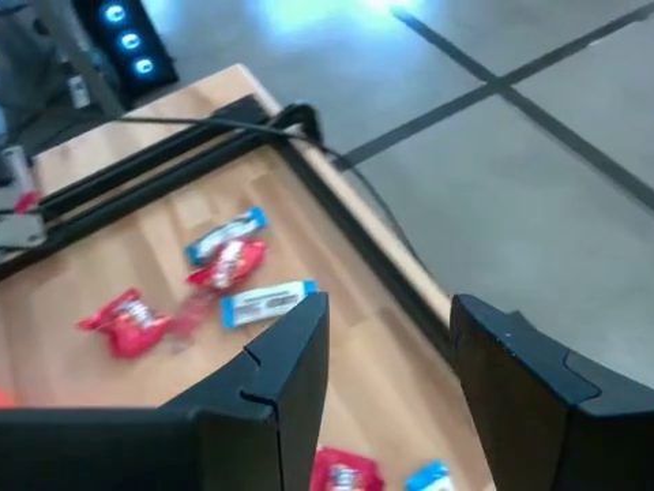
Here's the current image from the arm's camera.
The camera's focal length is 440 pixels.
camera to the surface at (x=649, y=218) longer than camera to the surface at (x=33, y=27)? Nope.
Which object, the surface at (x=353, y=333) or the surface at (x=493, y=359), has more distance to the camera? The surface at (x=353, y=333).
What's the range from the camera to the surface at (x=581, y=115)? Approximately 167 cm.
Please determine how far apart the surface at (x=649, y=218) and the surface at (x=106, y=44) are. Approximately 217 cm.
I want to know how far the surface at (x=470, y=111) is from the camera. Approximately 177 cm.
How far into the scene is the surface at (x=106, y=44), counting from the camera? Approximately 189 cm.
